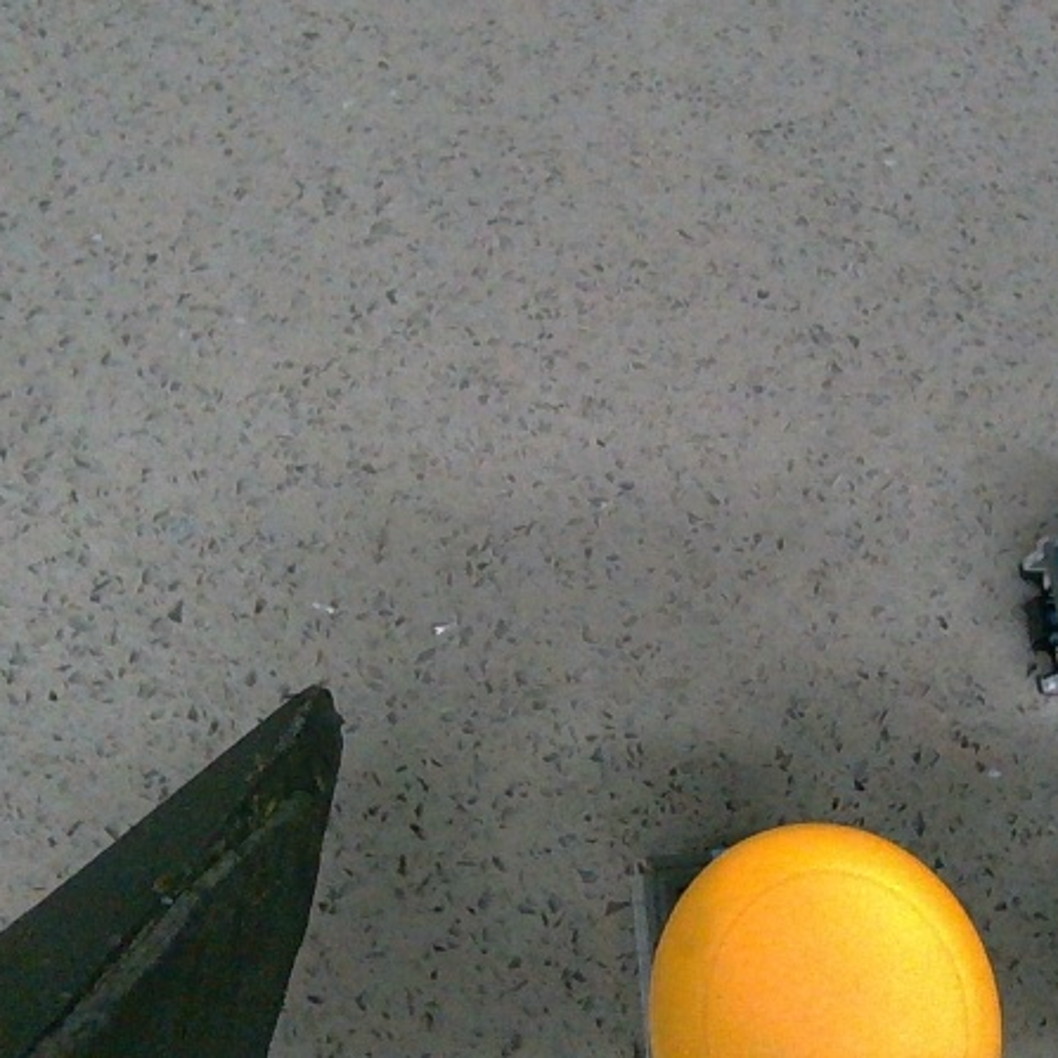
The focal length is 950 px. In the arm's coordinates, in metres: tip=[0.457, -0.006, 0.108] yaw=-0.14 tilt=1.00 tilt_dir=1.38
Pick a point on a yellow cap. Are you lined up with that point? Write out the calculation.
Yellow cap: at (824, 952)
Spot straight below the gripper: (635, 823)
Error right in the picture ≈ 0.010 m
Error up in the picture ≈ -0.024 m
Picture right, in the arm's axes = (cos(yaw), sin(yaw)) = (cos(-0.14), sin(-0.14)) = (0.990, -0.140)
Picture up, in the arm's axes = (-sin(yaw), cos(yaw)) = (0.140, 0.990)
Move = error right × picture right + error up × picture up = 0.010 × (0.990, -0.140) + (-0.024) × (0.140, 0.990) = (0.007, -0.025) m
New position = tip + move = (0.457, -0.006) + (0.007, -0.025) = (0.464, -0.031) m
Distance to move = √(0.007² + (-0.025)²) = 0.026 m
Lined up (within 0.02 m)? 0.026 ≥ 0.02, so no
